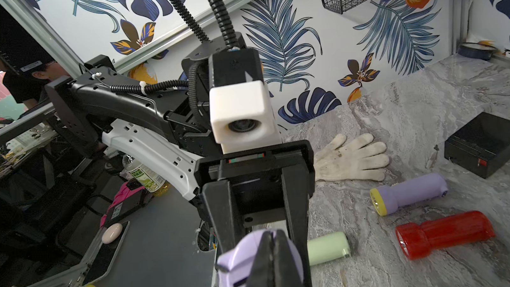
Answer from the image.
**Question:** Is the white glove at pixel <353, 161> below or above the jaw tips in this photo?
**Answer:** above

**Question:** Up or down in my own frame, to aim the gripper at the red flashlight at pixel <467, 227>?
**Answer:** down

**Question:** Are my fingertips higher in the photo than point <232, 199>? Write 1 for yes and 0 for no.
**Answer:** 0

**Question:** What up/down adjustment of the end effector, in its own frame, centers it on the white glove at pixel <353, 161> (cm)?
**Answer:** down: 21.2 centimeters

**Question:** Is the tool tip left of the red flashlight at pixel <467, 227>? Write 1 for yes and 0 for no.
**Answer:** 1

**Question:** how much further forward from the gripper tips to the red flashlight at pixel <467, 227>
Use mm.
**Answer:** 152 millimeters

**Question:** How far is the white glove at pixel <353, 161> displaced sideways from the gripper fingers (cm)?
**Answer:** right: 18.0 centimeters

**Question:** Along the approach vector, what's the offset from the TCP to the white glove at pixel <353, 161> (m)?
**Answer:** 0.351 meters

